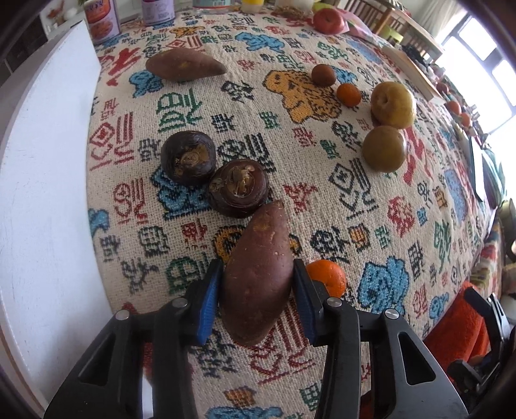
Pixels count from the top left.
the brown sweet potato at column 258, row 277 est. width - 3.7cm.
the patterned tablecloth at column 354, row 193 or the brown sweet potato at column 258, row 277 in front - The brown sweet potato.
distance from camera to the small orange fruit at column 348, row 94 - 18.4cm.
